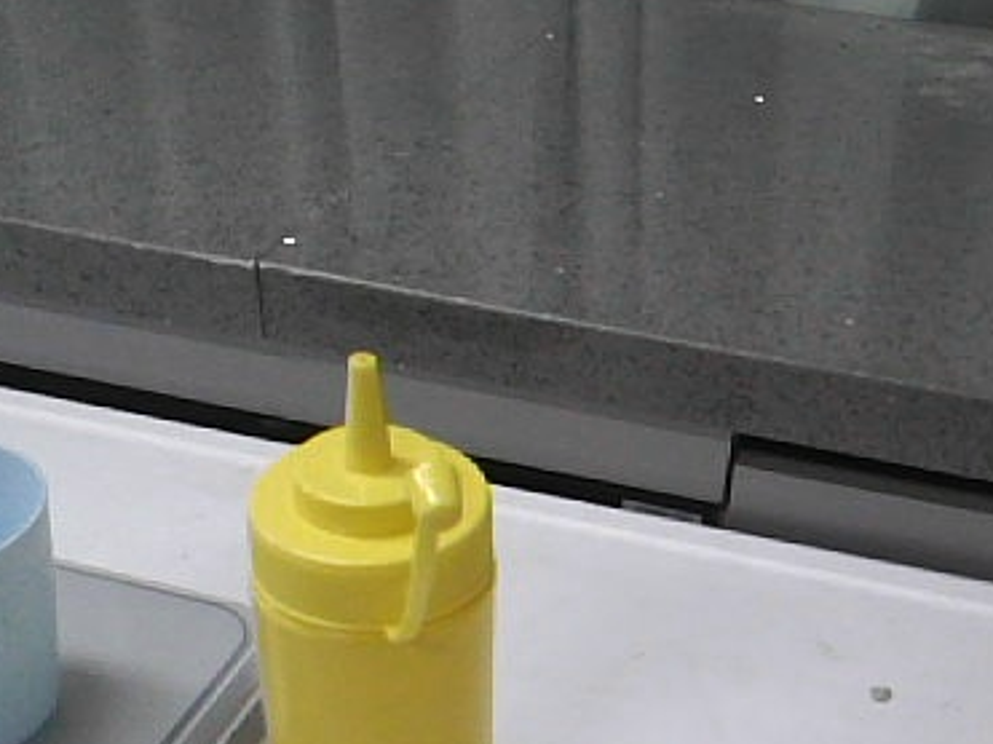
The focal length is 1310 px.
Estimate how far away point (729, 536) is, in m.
0.612
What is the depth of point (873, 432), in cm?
56.0
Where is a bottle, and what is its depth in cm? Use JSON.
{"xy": [370, 520], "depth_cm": 31.1}
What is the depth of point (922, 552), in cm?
60.8
